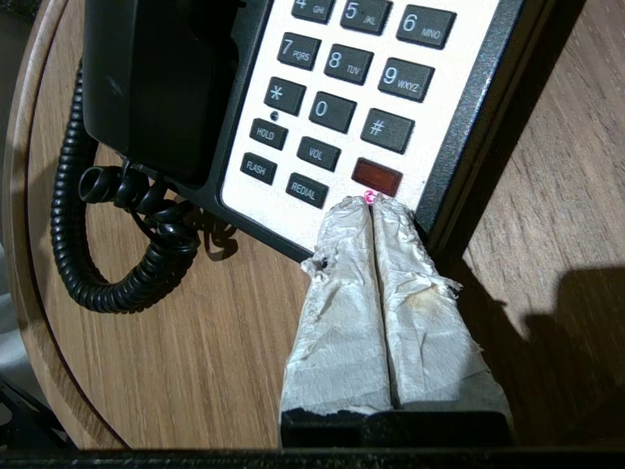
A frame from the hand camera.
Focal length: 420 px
Query: Give me the direct distance from the red key @ [375, 177] to the spot at pixel [97, 88]. No need to be exact.
Result: 10 cm
Query: How far from the camera would you say the red key @ [375, 177] is? No need to be exact.
Result: 12 cm
Query: Camera-to-spot at pixel [118, 144] range? No need to be exact.
Result: 15 cm
Query: Less than 16 cm from the camera: is that where the spot at pixel [196, 352] is? (yes/no)
Result: no
Query: Is the spot at pixel [249, 442] less than 40 cm out from the lens? (yes/no)
Result: yes
Query: Would you say the spot at pixel [97, 88] or the spot at pixel [443, 32] is farther from the camera?
Result: the spot at pixel [97, 88]
